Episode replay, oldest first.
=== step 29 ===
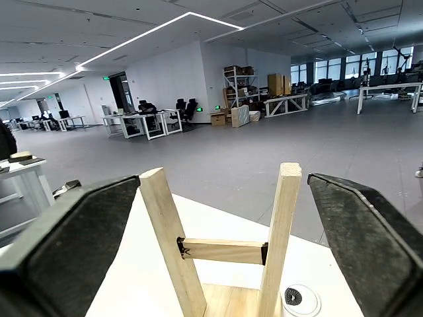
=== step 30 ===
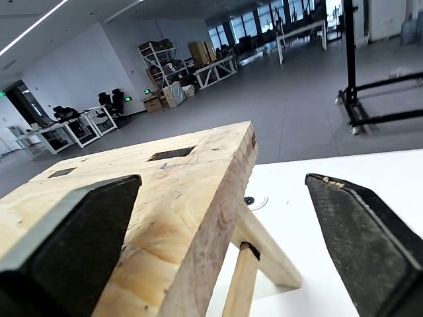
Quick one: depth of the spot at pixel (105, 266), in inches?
2.6 inches
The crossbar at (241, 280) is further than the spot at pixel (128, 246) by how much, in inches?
3.1 inches
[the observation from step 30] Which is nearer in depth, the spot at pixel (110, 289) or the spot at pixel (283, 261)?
the spot at pixel (110, 289)
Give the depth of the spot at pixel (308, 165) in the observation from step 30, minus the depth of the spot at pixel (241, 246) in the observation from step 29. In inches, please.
8.9 inches
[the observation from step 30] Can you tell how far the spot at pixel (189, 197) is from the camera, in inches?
4.1 inches
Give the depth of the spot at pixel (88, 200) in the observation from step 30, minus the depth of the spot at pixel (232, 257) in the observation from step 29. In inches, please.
-4.5 inches
